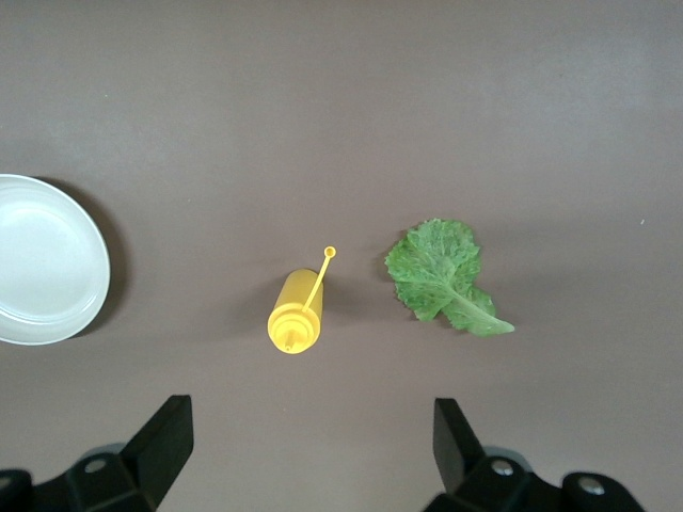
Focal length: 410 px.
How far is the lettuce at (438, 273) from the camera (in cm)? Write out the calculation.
Actual size: about 14.2 cm
Edge pixels: (418, 224), (463, 330)
Size in pixels = sqrt((463 - 418)^2 + (330 - 224)^2) = 115 px
Depth = focal length * actual size / size in pixels = 410 * 14.2 / 115 = 50.6 cm
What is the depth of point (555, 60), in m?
0.465
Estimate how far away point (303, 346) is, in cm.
36.5
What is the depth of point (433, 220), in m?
0.495
